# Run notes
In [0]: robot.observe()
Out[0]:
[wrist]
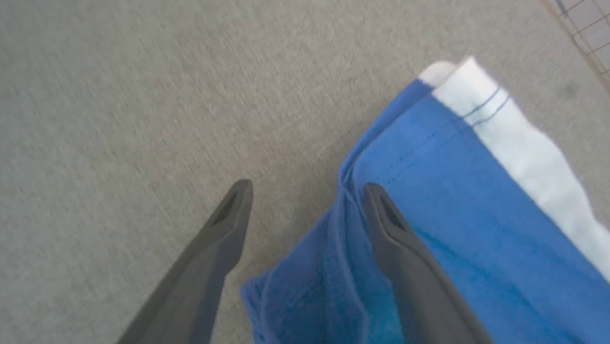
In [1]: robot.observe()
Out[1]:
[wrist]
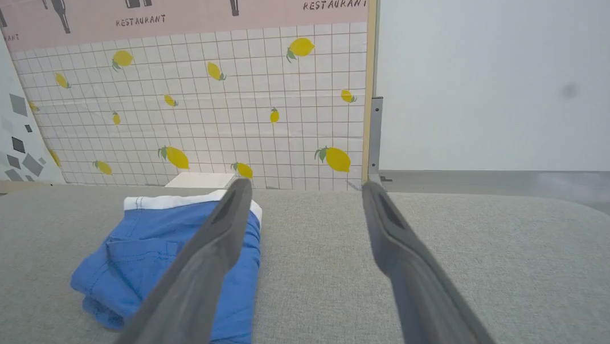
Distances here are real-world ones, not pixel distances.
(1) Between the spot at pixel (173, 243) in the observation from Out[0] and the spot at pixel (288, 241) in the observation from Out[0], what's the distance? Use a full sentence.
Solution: Going straight from the spot at pixel (173, 243) in the observation from Out[0] to the spot at pixel (288, 241) in the observation from Out[0] covers 6 cm.
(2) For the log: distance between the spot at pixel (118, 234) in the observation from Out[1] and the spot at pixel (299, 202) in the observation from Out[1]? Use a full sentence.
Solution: The distance separating the spot at pixel (118, 234) in the observation from Out[1] and the spot at pixel (299, 202) in the observation from Out[1] is roughly 23 cm.
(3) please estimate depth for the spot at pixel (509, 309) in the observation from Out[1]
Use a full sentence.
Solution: The z-distance from the camera to the spot at pixel (509, 309) in the observation from Out[1] is 24 cm.
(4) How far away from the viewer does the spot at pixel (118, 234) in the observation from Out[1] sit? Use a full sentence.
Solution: The spot at pixel (118, 234) in the observation from Out[1] sits 29 cm from the camera.
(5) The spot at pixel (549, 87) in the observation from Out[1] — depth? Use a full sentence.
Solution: The range from the camera to the spot at pixel (549, 87) in the observation from Out[1] is 89 cm.
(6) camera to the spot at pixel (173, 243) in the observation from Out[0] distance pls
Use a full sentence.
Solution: The distance between the lens and the spot at pixel (173, 243) in the observation from Out[0] is 13 cm.
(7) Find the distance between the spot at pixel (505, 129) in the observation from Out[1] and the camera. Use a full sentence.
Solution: The spot at pixel (505, 129) in the observation from Out[1] sits 97 cm from the camera.
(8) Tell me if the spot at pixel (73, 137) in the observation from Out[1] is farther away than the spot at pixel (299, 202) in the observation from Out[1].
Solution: Yes.
